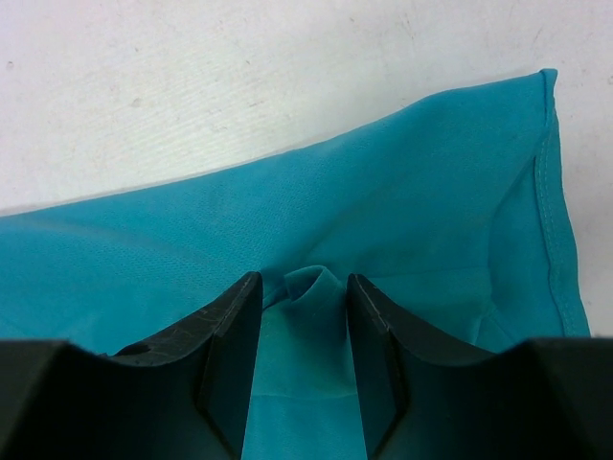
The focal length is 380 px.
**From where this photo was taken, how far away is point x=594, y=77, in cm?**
18.0 centimeters

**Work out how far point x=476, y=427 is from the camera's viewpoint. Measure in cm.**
4.2 centimeters

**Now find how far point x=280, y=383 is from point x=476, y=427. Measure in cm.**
15.2 centimeters

